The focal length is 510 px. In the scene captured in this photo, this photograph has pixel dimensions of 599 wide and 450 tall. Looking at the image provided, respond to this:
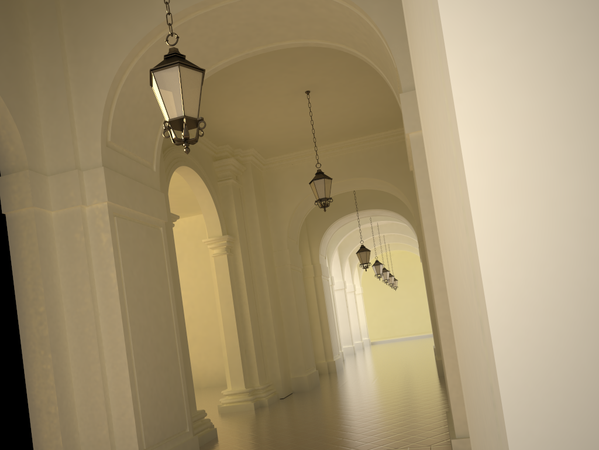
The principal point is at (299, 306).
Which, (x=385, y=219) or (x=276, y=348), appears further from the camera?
(x=385, y=219)

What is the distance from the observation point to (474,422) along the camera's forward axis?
1.69 meters

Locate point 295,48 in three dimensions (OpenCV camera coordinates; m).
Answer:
(-0.07, -4.51, 8.96)

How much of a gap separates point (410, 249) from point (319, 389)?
22127mm

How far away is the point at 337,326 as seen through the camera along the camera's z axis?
78.5 feet

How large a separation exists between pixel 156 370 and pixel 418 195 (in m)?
3.93

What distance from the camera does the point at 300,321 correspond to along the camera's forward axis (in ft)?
48.0

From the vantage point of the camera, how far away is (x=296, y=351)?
565 inches

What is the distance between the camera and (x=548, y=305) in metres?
0.85

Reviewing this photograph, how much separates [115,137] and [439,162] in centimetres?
597

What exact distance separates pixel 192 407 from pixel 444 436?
174 inches

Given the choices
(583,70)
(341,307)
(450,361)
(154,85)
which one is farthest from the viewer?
(341,307)

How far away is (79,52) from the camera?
628cm

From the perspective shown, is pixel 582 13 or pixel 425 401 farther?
pixel 425 401

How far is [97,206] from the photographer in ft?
20.3

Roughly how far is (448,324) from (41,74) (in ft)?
18.6

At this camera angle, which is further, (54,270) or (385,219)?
(385,219)

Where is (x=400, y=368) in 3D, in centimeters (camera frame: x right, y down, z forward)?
(328, 201, 1664)

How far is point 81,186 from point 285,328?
883 cm

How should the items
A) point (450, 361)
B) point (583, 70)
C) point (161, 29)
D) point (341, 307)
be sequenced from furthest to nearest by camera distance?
1. point (341, 307)
2. point (161, 29)
3. point (450, 361)
4. point (583, 70)

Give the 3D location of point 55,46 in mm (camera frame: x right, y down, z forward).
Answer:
(-2970, -3167, 6244)

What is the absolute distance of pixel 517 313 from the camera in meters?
0.86

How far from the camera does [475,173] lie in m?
0.88
